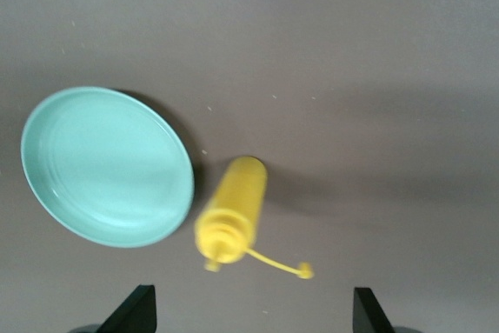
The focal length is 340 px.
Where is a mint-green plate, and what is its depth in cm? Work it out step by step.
Position in the image: (107, 166)
Opposite edges: (25, 126), (189, 208)
Apparent span = √((189 - 25)² + (208 - 126)²) = 183 px
Real span ≈ 20.1 cm
Distance = focal length × real span / apparent span = 340 × 20.1 / 183 = 37.3 cm
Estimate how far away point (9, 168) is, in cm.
41.8
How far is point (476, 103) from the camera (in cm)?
36.6
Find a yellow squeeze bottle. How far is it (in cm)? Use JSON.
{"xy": [227, 223], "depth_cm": 26.5}
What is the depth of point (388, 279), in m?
0.460
